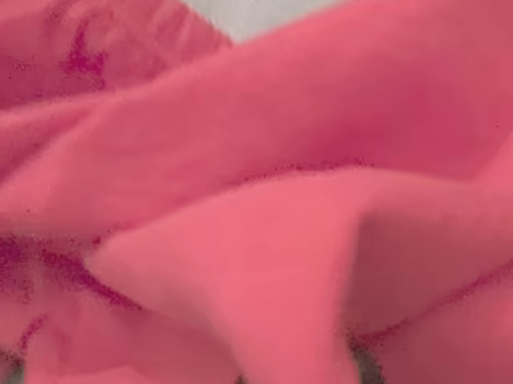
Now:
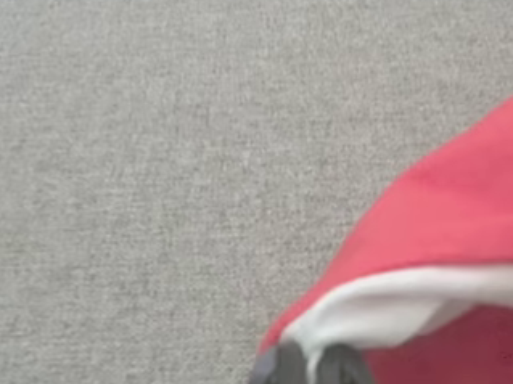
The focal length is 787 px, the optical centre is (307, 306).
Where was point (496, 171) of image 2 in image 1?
out of view
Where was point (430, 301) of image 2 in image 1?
out of view
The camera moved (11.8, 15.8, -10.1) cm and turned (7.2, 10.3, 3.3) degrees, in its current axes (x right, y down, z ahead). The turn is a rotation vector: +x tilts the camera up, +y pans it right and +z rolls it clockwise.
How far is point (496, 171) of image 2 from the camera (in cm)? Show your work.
Same point in image 1: out of view, so can't triangulate
Estimated depth ~ 12.4 cm
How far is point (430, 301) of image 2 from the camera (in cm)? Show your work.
Same point in image 1: out of view, so can't triangulate
Estimated depth ~ 10.5 cm
